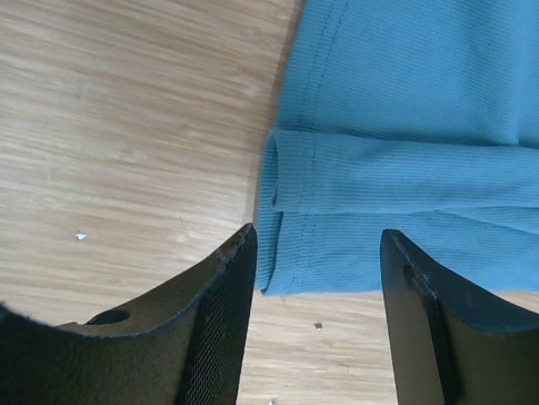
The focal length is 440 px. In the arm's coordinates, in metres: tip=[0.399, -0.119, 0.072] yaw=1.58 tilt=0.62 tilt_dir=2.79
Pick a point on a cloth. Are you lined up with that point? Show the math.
Cloth: at (483, 89)
Where the gripper would land if it went straight down: (300, 201)
Offset right in the picture ~ 0.094 m
Offset up in the picture ~ 0.042 m
Picture right, in the arm's axes = (cos(yaw), sin(yaw)) = (cos(1.58), sin(1.58)) = (-0.009, 1.000)
Picture up, in the arm's axes = (-sin(yaw), cos(yaw)) = (-1.000, -0.009)
Move = offset right * picture right + offset up * picture up = 0.094 * (-0.009, 1.000) + 0.042 * (-1.000, -0.009) = (-0.043, 0.094) m
New position = tip + move = (0.399, -0.119) + (-0.043, 0.094) = (0.356, -0.025) m
Distance to move = sqrt((-0.043)**2 + 0.094**2) = 0.103 m
Lined up (within 0.02 m)? 0.103 >= 0.02, so no
